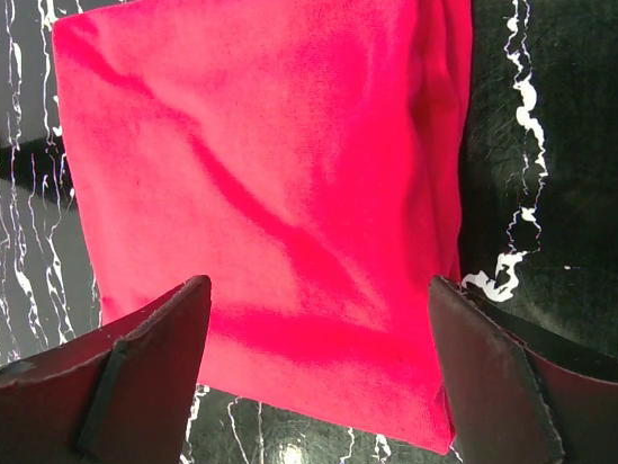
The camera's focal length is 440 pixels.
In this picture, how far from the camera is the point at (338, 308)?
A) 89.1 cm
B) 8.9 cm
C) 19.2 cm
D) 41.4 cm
C) 19.2 cm

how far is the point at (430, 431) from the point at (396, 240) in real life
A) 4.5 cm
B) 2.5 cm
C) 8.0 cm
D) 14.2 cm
C) 8.0 cm

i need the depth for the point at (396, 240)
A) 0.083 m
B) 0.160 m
B) 0.160 m

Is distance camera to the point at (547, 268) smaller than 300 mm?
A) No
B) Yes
B) Yes

